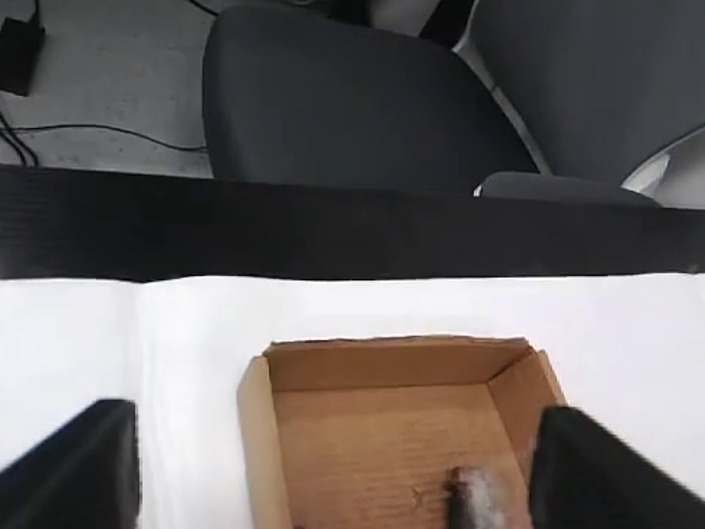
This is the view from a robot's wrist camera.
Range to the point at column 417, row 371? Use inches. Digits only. 14.3
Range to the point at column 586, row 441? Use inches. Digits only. 4.1
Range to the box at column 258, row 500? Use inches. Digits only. 11.7
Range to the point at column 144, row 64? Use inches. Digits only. 57.5
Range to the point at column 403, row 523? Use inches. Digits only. 13.0
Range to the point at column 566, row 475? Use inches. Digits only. 4.2
